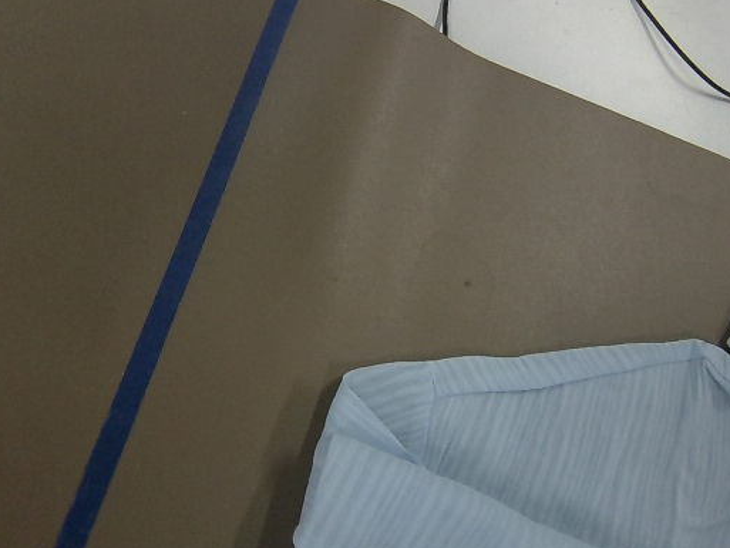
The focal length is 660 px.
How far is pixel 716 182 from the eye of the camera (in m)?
0.34

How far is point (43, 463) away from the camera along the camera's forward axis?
0.25 metres

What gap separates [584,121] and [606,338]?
111 millimetres

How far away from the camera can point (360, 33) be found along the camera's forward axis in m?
0.32

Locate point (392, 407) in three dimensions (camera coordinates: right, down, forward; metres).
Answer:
(0.011, 0.055, 0.277)

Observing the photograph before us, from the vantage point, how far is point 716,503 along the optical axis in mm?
299

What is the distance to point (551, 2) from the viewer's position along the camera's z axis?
47.7 centimetres

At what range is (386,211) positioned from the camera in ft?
0.98

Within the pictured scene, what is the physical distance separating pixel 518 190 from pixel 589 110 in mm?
64

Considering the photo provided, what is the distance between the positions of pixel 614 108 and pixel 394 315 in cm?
28.2

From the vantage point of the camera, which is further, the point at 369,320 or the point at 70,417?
the point at 369,320

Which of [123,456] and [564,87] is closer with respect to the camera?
[123,456]

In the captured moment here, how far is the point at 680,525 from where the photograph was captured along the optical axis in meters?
0.29

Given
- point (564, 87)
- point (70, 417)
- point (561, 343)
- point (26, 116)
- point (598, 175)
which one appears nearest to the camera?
point (70, 417)

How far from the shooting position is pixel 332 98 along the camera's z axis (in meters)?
0.30

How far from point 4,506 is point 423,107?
0.773ft

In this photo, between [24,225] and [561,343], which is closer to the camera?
[24,225]

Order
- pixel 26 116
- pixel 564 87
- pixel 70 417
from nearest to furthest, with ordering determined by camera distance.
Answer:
pixel 70 417, pixel 26 116, pixel 564 87

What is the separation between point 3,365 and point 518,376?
0.21 m

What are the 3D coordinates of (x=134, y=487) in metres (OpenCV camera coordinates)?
(-0.085, 0.078, 0.250)

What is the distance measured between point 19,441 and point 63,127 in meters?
0.12

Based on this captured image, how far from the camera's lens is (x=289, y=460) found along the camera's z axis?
26.5cm

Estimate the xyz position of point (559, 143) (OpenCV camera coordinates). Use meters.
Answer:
(0.098, -0.066, 0.327)
